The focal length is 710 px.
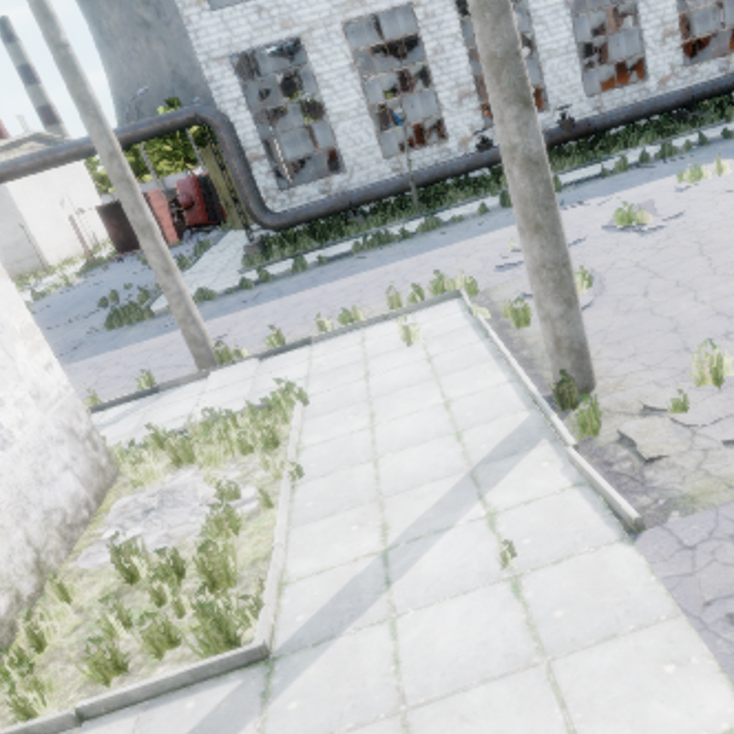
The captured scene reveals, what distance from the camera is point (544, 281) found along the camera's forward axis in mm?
7663

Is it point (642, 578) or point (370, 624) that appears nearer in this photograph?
point (642, 578)

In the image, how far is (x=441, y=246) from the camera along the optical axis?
63.5 ft

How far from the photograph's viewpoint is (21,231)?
5277 centimetres

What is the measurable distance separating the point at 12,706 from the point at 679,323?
828 centimetres

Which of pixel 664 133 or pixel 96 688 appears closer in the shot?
pixel 96 688

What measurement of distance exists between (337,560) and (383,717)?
2.12m

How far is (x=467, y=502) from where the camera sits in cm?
667

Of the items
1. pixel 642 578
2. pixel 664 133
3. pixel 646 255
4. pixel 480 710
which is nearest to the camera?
pixel 480 710

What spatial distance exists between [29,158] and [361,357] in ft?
63.1

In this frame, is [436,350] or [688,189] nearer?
[436,350]

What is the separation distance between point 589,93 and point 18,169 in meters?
23.4

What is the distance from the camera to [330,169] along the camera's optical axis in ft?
143

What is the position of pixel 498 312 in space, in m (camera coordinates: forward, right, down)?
(12.12, 2.32, -0.89)

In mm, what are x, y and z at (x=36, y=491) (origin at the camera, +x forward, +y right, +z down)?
(8610, -3625, 1472)

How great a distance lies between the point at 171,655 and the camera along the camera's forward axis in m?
6.06

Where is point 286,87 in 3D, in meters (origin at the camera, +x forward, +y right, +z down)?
(73.80, -6.89, -26.31)

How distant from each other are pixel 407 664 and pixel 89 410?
11019 mm

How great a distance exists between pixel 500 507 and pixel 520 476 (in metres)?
0.53

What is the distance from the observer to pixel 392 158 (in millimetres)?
31113

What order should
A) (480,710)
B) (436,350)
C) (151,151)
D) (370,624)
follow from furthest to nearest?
1. (151,151)
2. (436,350)
3. (370,624)
4. (480,710)

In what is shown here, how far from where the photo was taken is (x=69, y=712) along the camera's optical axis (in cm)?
558

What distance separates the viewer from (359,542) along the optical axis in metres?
6.69
